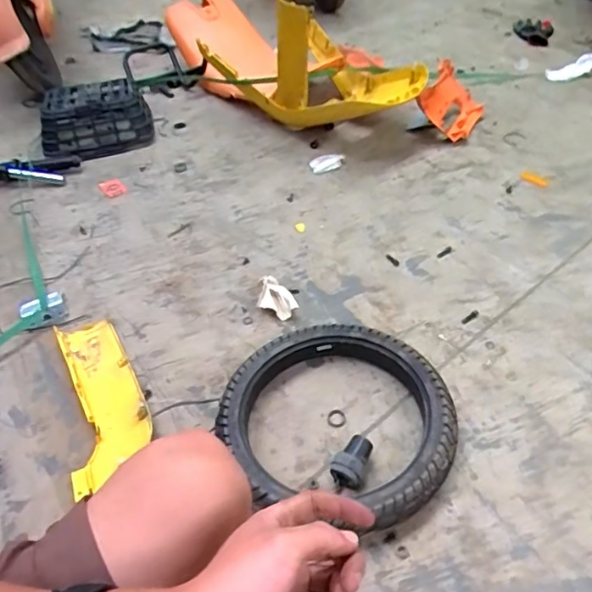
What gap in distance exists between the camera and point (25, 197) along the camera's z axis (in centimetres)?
132.2

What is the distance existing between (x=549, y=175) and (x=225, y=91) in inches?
35.02

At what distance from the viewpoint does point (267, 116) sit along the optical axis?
1527 millimetres

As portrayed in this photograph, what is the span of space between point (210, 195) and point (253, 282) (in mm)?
305

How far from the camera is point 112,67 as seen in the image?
5.637ft

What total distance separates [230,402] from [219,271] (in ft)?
1.231

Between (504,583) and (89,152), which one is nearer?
(504,583)

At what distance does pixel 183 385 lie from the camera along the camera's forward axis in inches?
37.89

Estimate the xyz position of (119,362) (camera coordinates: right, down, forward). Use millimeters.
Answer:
(-321, 121, 977)

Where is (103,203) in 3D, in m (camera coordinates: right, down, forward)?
(-0.459, -0.219, 1.279)

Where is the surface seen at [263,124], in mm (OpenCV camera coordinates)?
(-91, -479, 1500)

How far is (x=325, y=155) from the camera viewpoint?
1404 millimetres

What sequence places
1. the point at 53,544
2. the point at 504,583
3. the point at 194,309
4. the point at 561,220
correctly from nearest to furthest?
the point at 53,544, the point at 504,583, the point at 194,309, the point at 561,220

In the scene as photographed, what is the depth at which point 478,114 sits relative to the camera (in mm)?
1520

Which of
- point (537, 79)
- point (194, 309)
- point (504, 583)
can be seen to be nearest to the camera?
point (504, 583)

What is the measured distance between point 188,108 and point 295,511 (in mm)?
1423

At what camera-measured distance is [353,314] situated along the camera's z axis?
1.051m

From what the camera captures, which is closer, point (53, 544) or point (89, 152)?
point (53, 544)

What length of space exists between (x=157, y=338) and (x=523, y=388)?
2.199ft

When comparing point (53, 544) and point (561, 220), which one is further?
point (561, 220)

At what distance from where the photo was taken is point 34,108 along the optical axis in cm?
150.0

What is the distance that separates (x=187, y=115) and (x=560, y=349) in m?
1.182

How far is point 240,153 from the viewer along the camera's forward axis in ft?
4.631
